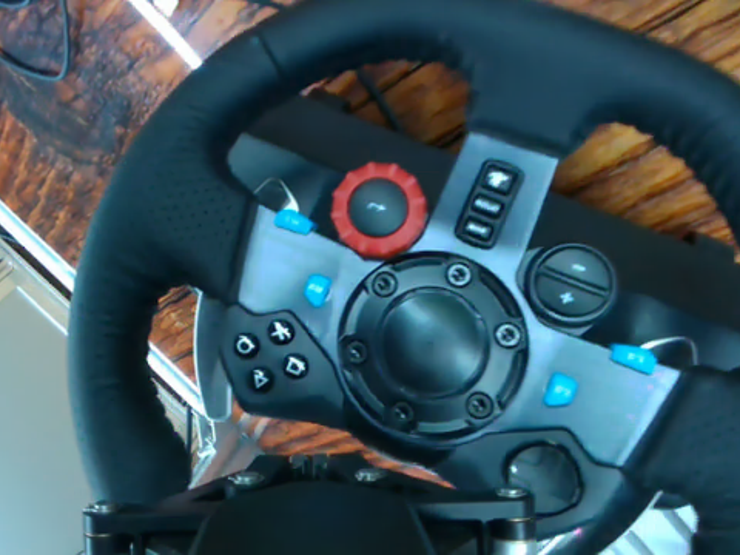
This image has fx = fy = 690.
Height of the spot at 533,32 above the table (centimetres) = 9.4
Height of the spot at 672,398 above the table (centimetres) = 15.6
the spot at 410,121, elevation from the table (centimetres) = 0.0
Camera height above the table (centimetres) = 35.1
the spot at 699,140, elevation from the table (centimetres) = 10.1
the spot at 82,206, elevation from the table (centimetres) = 0.0
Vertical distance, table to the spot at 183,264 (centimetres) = 18.0
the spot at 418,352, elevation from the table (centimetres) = 16.8
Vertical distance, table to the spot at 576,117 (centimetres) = 10.4
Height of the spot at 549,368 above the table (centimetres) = 15.7
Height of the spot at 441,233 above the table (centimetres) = 13.3
